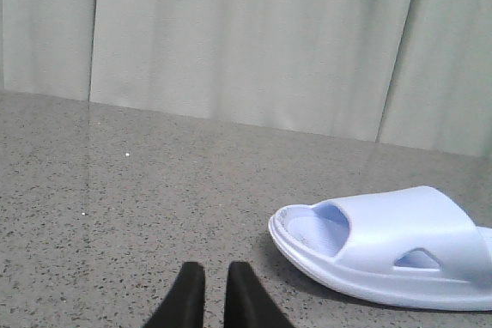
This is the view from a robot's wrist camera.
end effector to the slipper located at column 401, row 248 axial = 5 inches
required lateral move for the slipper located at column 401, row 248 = right
